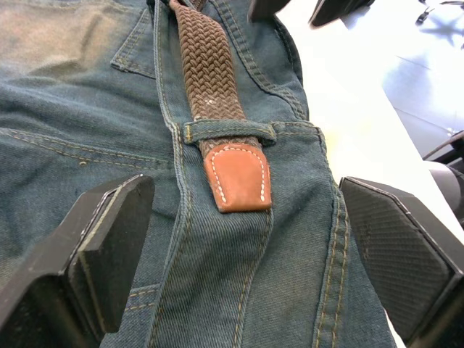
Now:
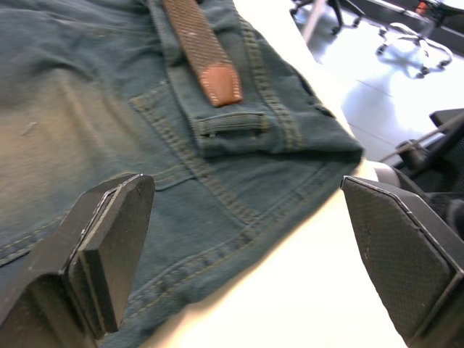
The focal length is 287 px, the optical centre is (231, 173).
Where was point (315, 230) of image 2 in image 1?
hidden
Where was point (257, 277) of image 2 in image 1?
hidden
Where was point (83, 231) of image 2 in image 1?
on the gripper
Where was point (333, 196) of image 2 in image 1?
hidden
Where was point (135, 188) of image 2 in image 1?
on the gripper
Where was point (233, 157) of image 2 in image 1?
hidden
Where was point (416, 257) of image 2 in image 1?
on the gripper
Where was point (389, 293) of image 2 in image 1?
on the gripper
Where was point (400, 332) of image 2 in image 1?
on the gripper
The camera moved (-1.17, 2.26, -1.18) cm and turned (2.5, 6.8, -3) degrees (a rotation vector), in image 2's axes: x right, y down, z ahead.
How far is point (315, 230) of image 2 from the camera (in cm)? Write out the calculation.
In image 1: hidden, so can't triangulate
Depth by eye: about 18.4 cm
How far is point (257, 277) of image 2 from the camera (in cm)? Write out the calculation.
In image 1: hidden, so can't triangulate
Depth by eye: about 16.1 cm
